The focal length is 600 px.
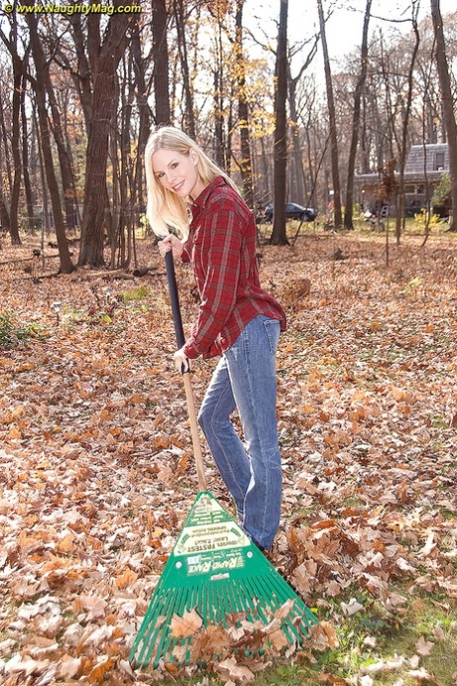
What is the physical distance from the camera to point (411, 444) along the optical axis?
16.1ft

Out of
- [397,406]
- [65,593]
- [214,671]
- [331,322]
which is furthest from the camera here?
[331,322]

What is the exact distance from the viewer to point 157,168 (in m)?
2.80

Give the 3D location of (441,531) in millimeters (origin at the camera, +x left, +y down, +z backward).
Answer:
(-1280, 1131, -3602)

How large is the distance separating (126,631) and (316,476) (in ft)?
6.87

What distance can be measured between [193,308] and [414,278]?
4.42 metres

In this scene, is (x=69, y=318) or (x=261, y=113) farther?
(x=261, y=113)

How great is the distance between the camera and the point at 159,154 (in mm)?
2754

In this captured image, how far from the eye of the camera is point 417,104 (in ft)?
143

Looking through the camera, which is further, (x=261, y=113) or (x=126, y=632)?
(x=261, y=113)

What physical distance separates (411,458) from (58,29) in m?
21.0

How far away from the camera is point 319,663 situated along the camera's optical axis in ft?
8.62

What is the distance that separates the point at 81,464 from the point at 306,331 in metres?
4.86

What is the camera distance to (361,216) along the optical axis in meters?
29.3

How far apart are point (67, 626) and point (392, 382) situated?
452cm

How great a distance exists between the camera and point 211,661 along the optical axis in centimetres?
262

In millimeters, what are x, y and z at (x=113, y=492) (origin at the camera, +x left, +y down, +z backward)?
(833, 1085, -4352)

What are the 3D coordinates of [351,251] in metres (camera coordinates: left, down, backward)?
(-3.64, -2.73, -17.80)

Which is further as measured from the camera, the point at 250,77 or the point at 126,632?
the point at 250,77

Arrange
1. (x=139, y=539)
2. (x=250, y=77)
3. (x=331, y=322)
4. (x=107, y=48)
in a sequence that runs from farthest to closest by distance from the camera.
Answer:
(x=250, y=77) → (x=107, y=48) → (x=331, y=322) → (x=139, y=539)

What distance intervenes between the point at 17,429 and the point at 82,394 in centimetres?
111

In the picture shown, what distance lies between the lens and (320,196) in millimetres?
55969

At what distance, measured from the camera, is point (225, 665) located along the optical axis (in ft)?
8.47
